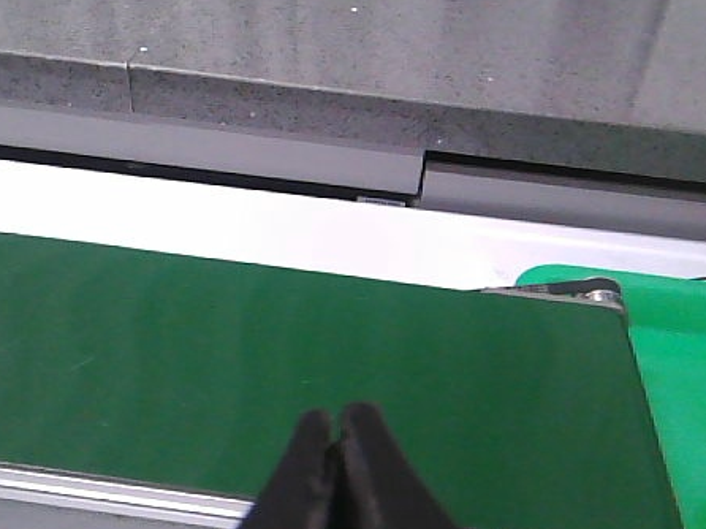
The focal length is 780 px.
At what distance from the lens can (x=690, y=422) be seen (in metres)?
0.47

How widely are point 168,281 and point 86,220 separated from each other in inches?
7.13

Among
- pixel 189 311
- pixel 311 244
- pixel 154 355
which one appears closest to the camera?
pixel 154 355

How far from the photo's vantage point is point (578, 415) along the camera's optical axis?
0.37 metres

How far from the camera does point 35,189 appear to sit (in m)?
0.58

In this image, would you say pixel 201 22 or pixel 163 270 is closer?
pixel 163 270

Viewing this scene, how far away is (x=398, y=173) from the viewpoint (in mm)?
601

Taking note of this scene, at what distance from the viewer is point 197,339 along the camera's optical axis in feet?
1.25

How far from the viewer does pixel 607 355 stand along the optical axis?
401mm

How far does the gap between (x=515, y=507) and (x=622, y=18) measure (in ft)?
1.77

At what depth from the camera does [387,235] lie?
22.93 inches

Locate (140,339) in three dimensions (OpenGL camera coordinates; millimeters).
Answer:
(-103, -37, -377)

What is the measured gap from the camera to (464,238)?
1.930ft

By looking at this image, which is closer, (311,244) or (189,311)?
(189,311)

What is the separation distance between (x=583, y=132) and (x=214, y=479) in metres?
0.37

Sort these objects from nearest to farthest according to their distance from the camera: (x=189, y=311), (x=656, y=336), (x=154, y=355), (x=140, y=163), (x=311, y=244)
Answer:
(x=154, y=355), (x=189, y=311), (x=656, y=336), (x=311, y=244), (x=140, y=163)

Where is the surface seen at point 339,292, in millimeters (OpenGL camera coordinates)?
(-7, -15, -417)

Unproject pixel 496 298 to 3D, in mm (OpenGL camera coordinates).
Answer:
(78, -18, -426)

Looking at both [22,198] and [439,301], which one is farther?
[22,198]

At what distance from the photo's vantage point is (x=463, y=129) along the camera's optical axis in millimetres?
560

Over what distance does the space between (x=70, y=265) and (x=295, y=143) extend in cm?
22.6

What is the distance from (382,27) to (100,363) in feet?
1.31

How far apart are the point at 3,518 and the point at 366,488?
1.143ft
